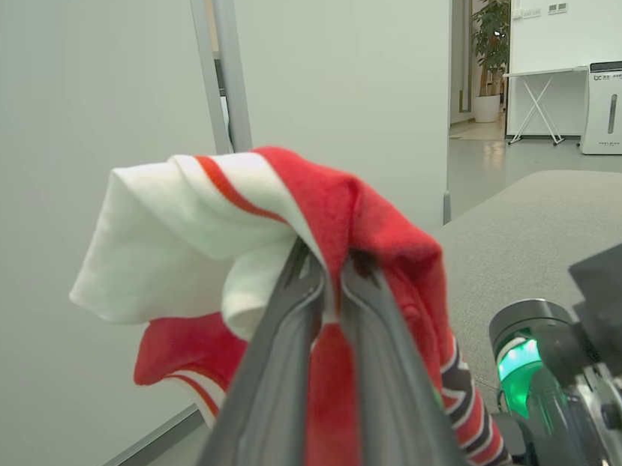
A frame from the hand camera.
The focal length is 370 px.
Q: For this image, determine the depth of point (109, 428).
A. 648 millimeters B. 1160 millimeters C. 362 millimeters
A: A
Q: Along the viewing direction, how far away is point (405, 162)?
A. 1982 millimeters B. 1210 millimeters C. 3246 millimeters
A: B
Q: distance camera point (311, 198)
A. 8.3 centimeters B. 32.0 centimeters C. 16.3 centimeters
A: A
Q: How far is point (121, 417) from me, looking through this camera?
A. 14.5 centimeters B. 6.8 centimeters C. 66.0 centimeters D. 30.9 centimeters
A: C
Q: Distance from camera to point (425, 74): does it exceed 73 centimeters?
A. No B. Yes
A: B
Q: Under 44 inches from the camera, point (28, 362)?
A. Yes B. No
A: A
